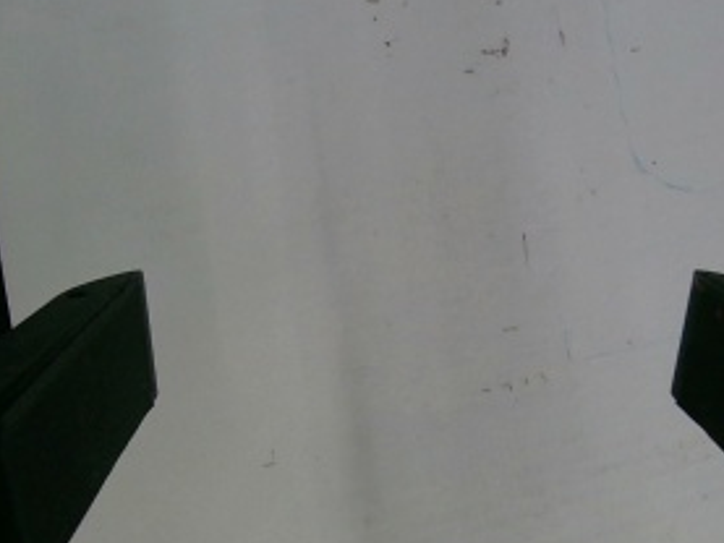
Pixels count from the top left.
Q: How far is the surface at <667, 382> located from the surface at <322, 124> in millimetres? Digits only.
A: 213
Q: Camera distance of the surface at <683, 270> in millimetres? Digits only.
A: 286
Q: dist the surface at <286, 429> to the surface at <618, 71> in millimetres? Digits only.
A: 239
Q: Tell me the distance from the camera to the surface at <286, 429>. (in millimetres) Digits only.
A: 265
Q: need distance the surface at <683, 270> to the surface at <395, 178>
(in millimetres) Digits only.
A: 154
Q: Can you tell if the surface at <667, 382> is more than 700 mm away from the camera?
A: No
